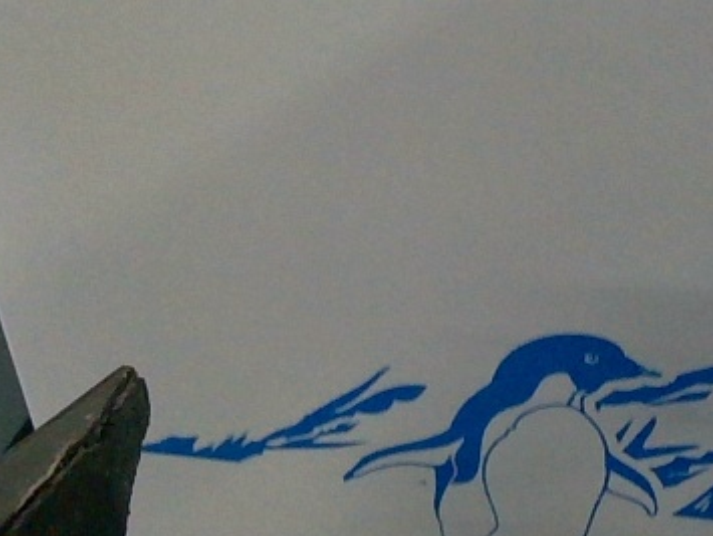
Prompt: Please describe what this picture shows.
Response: The picture shows a pale surface decorated with a blue penguin design and jagged blue shapes, with a dark, worn, pointed object at the lower left.

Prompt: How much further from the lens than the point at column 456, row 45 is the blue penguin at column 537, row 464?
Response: approximately 6.2 cm

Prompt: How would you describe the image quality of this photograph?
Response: Dim and somewhat grainy.

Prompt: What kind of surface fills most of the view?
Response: A plain, light grey or whitish surface fills most of the view.

